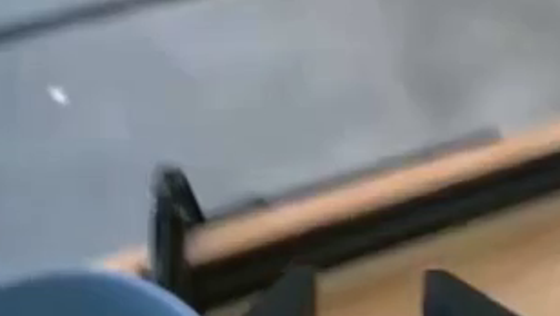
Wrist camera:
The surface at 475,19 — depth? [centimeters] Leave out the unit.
136.7

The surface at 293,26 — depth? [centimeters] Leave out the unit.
140.8

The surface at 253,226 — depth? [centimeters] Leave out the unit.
31.1

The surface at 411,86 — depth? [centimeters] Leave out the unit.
125.5

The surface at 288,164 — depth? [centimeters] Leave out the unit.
115.7

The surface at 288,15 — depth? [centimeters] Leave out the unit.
143.2

